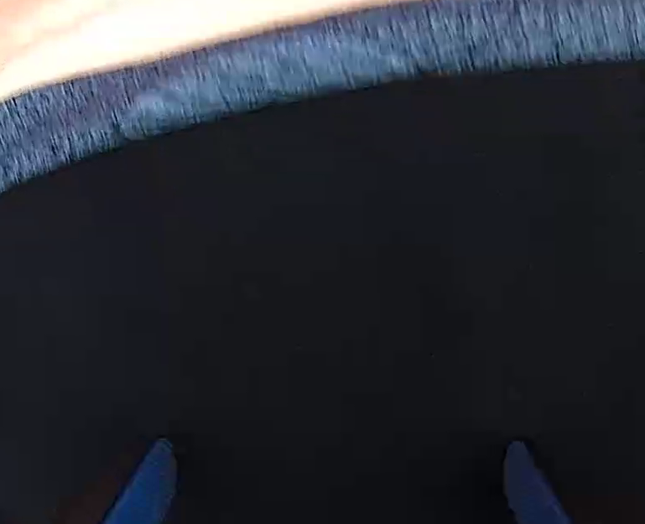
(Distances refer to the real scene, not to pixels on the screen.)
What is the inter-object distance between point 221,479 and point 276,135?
0.11 metres

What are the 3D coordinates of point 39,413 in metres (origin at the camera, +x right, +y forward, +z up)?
(-0.098, 0.154, -0.050)

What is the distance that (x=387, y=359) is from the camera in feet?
0.48

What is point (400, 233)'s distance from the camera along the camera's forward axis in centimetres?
15.6

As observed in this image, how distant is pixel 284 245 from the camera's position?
0.520ft

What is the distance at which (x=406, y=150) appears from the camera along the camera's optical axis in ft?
0.53

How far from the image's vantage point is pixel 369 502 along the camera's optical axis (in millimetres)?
138

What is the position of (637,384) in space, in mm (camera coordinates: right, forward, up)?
(98, 137, -37)

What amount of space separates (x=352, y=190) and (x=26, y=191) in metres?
0.12

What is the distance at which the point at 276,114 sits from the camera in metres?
0.17

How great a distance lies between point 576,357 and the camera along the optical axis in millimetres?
141

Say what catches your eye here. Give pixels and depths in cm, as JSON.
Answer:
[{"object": "black pants", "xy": [335, 274], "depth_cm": 15.5}]

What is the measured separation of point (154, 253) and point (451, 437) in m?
0.11

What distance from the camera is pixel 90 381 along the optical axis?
155 mm

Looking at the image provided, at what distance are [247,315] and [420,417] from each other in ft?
0.20
